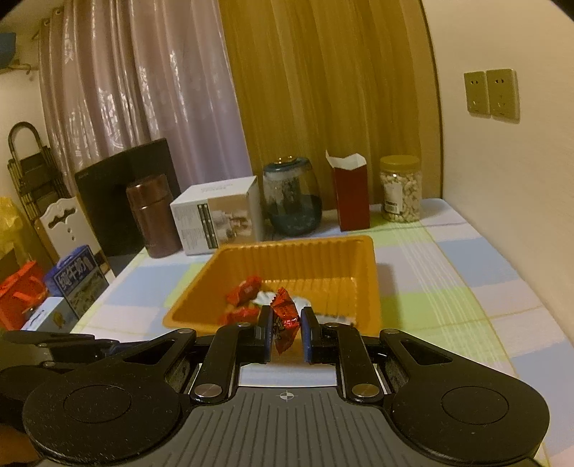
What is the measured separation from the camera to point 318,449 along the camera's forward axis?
4.0 centimetres

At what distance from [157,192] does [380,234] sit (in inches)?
20.47

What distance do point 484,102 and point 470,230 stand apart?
0.275 meters

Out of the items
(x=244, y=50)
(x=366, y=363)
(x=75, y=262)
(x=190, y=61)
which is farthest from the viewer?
(x=190, y=61)

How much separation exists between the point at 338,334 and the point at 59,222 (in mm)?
1578

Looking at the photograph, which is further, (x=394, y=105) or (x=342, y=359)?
(x=394, y=105)

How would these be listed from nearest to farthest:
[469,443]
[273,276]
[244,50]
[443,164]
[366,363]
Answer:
[469,443] < [366,363] < [273,276] < [244,50] < [443,164]

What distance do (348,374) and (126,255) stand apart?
1078 millimetres

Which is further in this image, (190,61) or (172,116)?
(172,116)

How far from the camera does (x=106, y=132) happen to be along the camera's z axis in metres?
1.392

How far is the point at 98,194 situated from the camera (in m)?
0.808

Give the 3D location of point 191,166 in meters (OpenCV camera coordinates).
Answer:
(-0.567, -0.494, 1.499)

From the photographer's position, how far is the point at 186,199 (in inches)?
22.21

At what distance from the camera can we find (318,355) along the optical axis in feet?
0.301

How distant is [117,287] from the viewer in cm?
53.6

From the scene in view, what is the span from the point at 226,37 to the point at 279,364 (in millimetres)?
694

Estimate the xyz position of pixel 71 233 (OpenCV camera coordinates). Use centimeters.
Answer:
(-117.8, -8.5, 113.7)

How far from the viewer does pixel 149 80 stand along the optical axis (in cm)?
124.8

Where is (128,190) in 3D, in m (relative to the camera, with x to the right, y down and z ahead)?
(-0.378, -0.141, 0.559)

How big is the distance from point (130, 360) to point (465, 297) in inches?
16.50

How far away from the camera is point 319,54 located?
508mm

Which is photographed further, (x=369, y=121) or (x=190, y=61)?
(x=190, y=61)

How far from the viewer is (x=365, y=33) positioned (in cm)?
46.6
